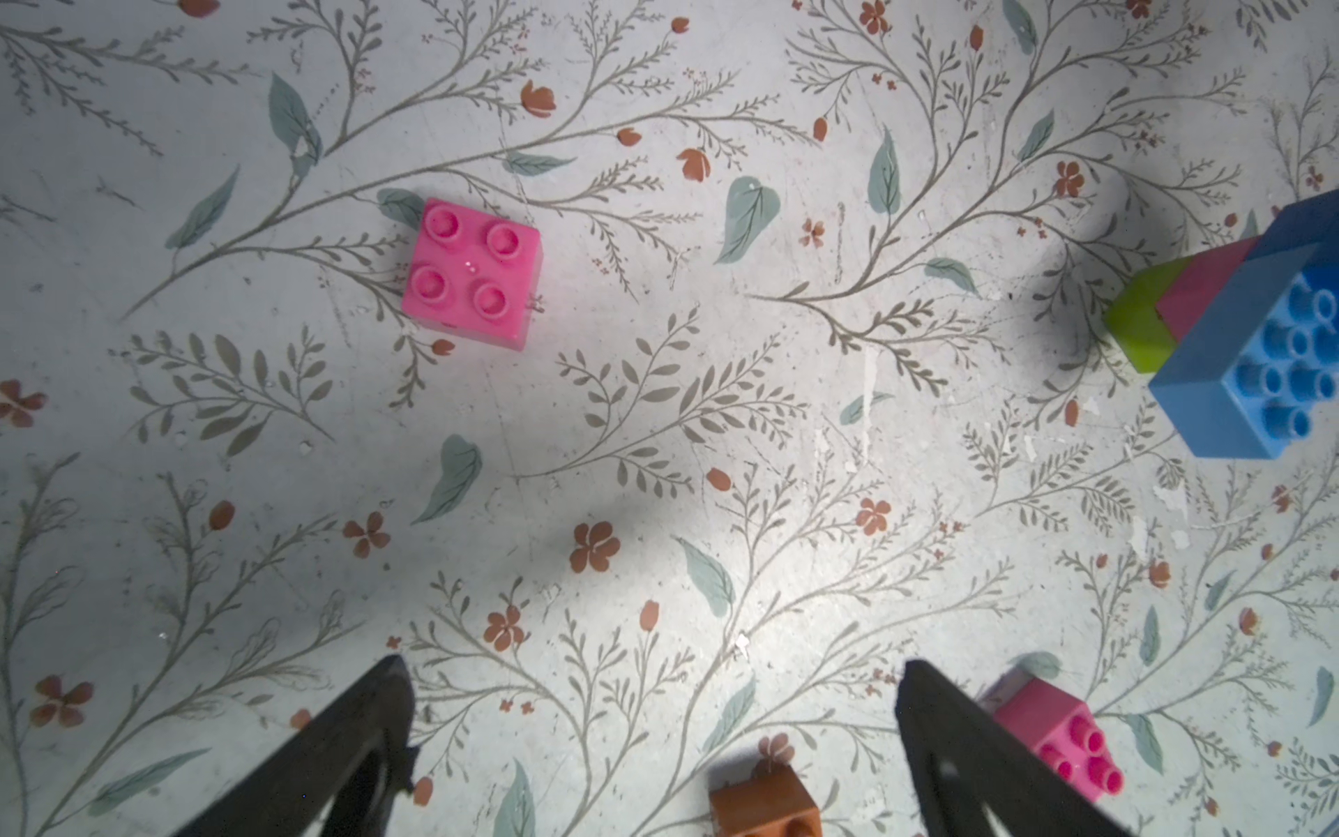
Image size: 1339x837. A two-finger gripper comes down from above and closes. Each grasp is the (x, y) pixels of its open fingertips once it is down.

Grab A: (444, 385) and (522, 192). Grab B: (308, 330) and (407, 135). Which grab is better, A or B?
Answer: A

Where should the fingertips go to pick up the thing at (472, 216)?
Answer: [[387, 259], [569, 309]]

